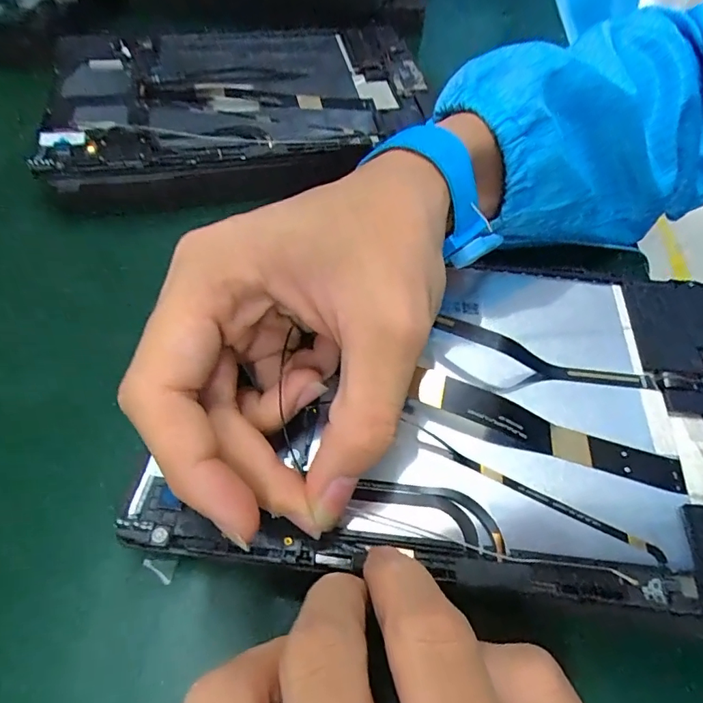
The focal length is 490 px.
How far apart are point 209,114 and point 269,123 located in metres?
0.04

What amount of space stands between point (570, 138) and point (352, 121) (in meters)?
0.14

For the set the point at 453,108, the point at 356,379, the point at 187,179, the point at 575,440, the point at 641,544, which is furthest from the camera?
the point at 187,179

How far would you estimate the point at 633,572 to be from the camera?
0.16 m

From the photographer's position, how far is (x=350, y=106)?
315mm

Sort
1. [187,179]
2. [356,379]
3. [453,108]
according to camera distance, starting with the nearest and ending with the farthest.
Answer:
[356,379]
[453,108]
[187,179]

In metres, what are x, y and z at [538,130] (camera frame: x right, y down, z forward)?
(0.080, -0.095, 0.207)

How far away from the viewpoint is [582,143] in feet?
0.76

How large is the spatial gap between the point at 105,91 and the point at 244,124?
96 mm

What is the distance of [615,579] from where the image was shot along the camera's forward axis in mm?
162

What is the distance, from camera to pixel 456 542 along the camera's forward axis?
0.544 feet

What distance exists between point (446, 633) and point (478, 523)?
0.07 metres

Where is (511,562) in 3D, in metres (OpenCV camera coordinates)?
(0.054, 0.071, 0.163)

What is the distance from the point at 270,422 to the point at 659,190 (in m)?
0.24

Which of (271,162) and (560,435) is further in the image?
(271,162)

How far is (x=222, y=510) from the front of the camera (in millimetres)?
131

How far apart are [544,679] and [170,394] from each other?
119 mm

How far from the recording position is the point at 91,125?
28.0cm

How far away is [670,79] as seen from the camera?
0.25m

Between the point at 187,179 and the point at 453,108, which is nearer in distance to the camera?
the point at 453,108

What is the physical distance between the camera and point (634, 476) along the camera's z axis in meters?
0.18

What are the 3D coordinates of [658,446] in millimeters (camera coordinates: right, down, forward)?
(122, 38, 193)

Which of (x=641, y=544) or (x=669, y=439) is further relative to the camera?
(x=669, y=439)
